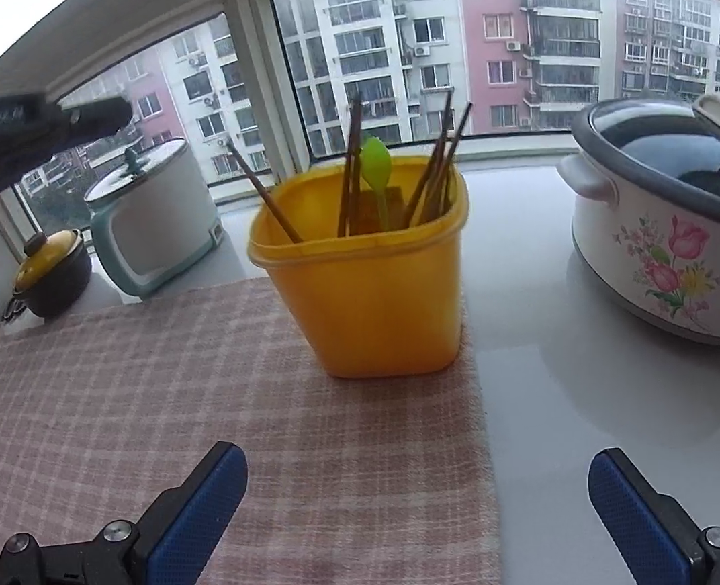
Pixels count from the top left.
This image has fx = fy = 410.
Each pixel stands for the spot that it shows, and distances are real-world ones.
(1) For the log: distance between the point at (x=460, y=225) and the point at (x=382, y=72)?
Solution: 433mm.
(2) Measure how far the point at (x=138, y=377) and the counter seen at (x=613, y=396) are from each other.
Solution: 460mm.
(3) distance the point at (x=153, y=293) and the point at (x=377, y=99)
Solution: 426mm.
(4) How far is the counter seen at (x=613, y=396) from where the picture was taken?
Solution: 265mm.
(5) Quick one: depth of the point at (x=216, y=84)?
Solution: 572mm.
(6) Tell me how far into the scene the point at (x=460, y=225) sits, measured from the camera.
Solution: 234mm.
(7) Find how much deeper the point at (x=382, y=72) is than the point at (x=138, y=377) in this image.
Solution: 153mm.
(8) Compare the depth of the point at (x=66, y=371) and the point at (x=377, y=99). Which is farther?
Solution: The point at (x=377, y=99).
